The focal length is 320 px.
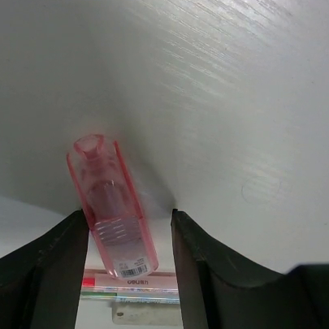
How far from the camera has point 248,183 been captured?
150 mm

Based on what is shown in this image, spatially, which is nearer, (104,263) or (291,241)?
(104,263)

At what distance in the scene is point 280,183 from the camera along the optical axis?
0.501 ft

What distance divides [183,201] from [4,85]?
0.293 feet

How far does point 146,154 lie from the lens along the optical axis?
131 millimetres

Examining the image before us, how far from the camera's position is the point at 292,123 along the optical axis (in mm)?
133

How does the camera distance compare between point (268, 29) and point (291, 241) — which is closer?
point (268, 29)

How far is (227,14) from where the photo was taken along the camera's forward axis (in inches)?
4.08

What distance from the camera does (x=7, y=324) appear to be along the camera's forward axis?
0.194 feet

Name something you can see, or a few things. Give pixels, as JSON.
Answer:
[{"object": "pen", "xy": [133, 284]}]

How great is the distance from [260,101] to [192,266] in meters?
0.070

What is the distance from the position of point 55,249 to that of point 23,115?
0.167ft

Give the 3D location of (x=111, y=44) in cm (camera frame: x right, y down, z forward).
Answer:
(-1.7, -3.9, 10.3)

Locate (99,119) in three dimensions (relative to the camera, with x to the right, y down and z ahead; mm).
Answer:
(-24, -17, 118)

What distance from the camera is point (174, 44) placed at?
0.107 metres

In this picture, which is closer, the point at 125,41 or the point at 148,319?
the point at 125,41

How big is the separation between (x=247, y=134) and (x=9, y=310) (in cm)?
10.6

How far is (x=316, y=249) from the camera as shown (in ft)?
0.626
